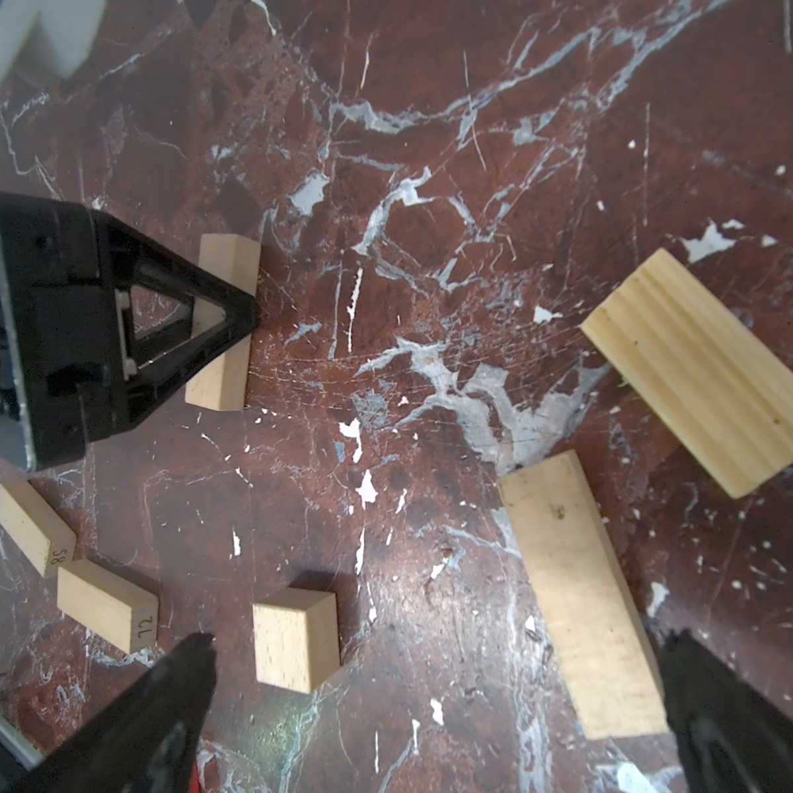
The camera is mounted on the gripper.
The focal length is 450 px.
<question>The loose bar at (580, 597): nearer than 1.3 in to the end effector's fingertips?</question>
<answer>no</answer>
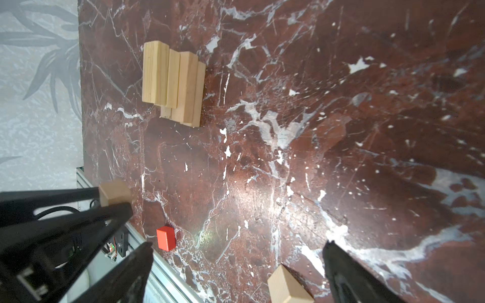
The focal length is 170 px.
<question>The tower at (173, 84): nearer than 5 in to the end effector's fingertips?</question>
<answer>no</answer>
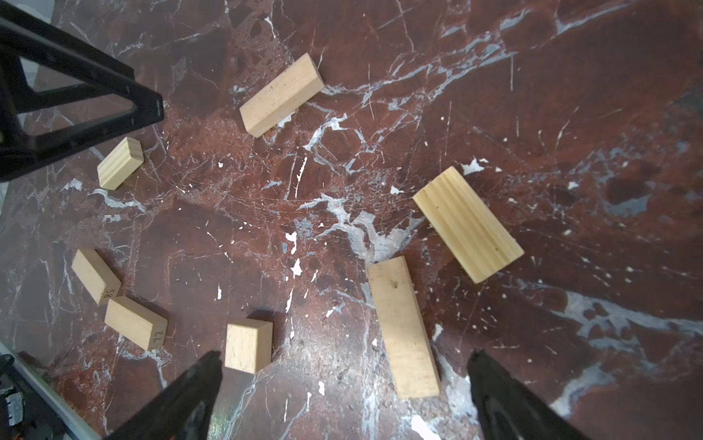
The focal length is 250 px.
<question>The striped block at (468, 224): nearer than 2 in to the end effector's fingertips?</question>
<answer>no</answer>
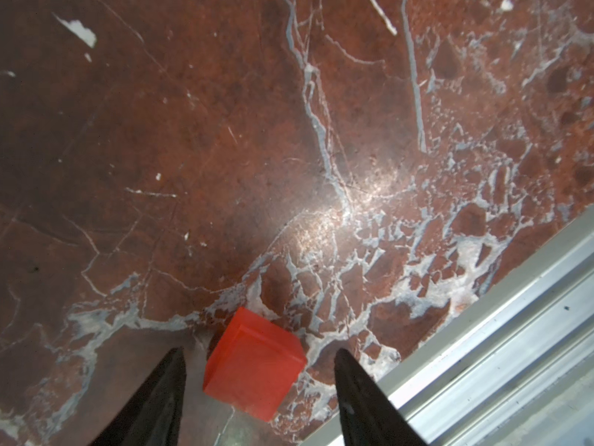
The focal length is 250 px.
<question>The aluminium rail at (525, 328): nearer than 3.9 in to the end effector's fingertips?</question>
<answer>no</answer>
